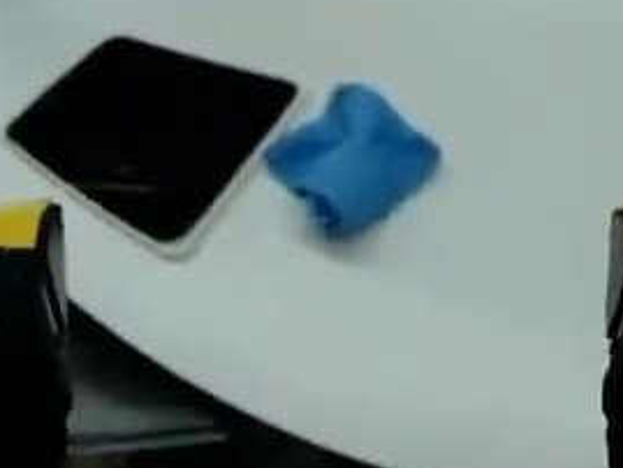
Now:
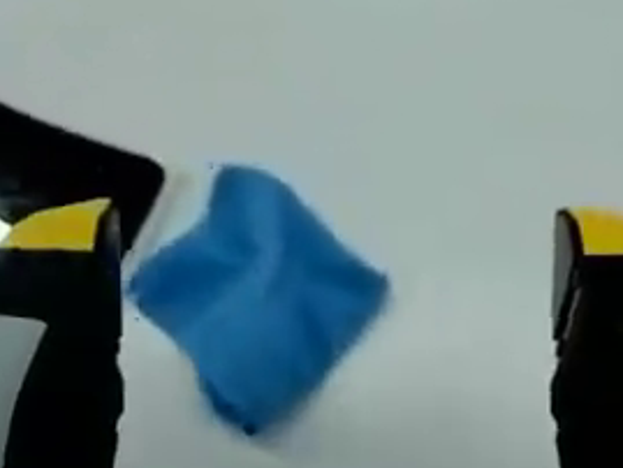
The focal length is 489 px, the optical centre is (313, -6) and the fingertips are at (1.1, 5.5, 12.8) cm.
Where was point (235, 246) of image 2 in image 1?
[339, 130]
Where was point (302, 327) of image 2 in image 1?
[379, 172]
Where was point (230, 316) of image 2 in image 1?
[332, 164]
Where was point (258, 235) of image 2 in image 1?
[354, 124]
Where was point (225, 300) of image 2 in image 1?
[328, 160]
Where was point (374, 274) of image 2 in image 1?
[431, 145]
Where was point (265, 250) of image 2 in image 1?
[358, 132]
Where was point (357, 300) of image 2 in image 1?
[420, 161]
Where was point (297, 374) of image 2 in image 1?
[373, 206]
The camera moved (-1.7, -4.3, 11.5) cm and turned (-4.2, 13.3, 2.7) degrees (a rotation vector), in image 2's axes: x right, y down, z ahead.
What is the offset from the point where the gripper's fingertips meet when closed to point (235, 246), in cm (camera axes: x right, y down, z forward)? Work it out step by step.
In image 1: (339, 130)
Lens distortion: too large to triangulate
Depth ≈ 18.9 cm
Right of the camera ≈ -3.4 cm
Down from the camera ≈ 10.9 cm
From the fingertips = (right, down, depth) - fingertips = (-3.4, 10.9, 18.9) - (1.1, 5.5, 12.8) = (-4.5, 5.4, 6.1) cm
Between the fingers? no
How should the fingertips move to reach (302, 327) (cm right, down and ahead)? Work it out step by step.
In image 1: (379, 172)
Lens distortion: too large to triangulate
Depth ≈ 15.1 cm
Right of the camera ≈ -0.4 cm
Down from the camera ≈ 12.4 cm
From the fingertips = (right, down, depth) - fingertips = (-0.4, 12.4, 15.1) - (1.1, 5.5, 12.8) = (-1.5, 6.9, 2.3) cm
Between the fingers? no
